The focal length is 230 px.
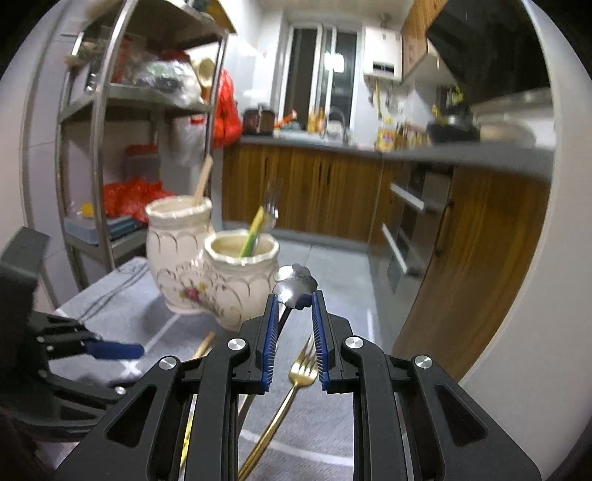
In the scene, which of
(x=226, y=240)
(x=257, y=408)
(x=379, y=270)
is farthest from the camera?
(x=379, y=270)

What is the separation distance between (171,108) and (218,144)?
74.1 centimetres

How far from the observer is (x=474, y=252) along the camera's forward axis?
0.35m

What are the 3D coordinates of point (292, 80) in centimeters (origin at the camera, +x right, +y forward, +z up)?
(-3.6, 193.1, 170.2)

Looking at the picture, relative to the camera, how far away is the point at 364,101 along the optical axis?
1780 mm

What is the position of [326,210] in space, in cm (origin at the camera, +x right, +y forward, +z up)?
(22.0, 167.0, 25.0)

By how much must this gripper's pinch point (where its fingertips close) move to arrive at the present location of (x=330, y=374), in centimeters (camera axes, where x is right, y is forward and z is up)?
(1.0, -6.1, -0.8)

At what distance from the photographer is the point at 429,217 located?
24.26 inches

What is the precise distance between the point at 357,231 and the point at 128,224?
149.5 centimetres

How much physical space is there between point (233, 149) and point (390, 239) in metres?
1.34

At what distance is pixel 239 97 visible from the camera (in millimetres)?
1664

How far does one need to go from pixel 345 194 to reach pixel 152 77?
1408mm

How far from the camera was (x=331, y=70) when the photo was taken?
1.82 m

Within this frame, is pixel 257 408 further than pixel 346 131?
No

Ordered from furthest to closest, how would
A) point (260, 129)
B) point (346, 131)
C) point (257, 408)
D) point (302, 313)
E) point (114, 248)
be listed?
point (346, 131) → point (260, 129) → point (114, 248) → point (302, 313) → point (257, 408)

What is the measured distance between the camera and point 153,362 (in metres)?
0.18

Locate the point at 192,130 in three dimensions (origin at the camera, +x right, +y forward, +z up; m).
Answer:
(-0.498, 0.911, 0.545)

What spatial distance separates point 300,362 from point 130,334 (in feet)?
0.67

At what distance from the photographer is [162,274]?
0.22 m

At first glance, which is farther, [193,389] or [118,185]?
[118,185]

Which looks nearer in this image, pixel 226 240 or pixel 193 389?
pixel 193 389

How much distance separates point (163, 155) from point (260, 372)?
1273 mm

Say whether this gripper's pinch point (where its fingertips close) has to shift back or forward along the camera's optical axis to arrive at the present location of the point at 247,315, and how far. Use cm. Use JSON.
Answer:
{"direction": "forward", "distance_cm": 9.9}

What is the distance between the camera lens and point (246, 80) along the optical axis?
168.6cm

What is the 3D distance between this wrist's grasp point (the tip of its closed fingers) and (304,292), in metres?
0.01

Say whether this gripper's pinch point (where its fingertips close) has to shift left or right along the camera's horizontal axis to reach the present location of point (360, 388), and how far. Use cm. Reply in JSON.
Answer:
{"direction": "right", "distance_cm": 1.9}

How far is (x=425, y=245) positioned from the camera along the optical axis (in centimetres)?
62.5
